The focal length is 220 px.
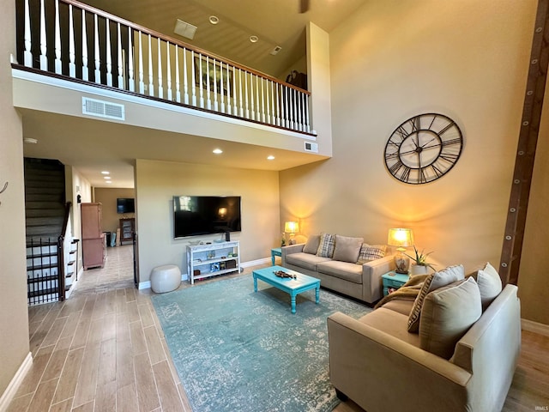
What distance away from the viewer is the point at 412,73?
3350mm

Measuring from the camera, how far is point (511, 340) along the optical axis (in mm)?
1632

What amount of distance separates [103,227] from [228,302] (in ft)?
26.9

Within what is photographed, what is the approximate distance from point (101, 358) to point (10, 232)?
141cm

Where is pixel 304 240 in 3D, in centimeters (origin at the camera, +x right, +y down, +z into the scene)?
(73, 83, 531)

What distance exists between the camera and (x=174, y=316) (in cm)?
297

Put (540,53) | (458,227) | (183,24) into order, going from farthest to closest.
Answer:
(183,24)
(458,227)
(540,53)

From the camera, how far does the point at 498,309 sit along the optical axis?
1431mm

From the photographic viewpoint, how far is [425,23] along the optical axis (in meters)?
3.19

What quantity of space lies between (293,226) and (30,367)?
425cm

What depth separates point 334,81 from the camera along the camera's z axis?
4.47 m

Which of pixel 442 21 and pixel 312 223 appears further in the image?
pixel 312 223

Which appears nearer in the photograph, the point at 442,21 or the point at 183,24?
the point at 442,21

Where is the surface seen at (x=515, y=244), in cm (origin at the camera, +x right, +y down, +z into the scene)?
(265, 42, 242)

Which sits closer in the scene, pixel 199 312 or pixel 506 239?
pixel 506 239

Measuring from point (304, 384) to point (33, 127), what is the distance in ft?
12.5

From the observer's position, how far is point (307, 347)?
2.25m

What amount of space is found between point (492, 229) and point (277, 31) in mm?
4980

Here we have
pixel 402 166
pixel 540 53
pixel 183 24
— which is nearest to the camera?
pixel 540 53

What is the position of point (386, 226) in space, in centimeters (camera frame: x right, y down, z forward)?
(189, 34, 372)

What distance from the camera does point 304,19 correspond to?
4.22 meters

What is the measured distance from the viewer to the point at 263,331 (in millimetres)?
2529

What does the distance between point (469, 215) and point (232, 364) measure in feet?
10.8
